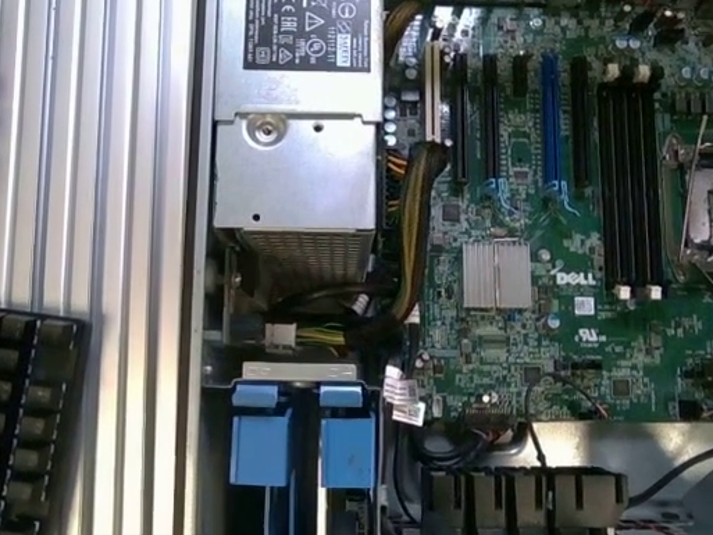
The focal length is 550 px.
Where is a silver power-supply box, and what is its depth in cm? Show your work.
Pixel: (300, 39)
Endpoints: (216, 132), (378, 134)
Size in pixels = √((378 − 216)² + (134 − 132)²) = 162 px
Actual size ≈ 6.2 cm
Distance = focal length × actual size ÷ size in pixels = 550 × 6.2 ÷ 162 = 21.0 cm
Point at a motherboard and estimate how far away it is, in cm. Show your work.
Pixel: (609, 227)
Endpoints: (589, 6), (589, 391)
Size in pixels = 391 − 6 = 385 px
Actual size ≈ 26.5 cm
Distance = focal length × actual size ÷ size in pixels = 550 × 26.5 ÷ 385 = 37.9 cm
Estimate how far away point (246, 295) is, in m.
0.247
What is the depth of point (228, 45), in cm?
21.3
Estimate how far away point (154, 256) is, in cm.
37.7
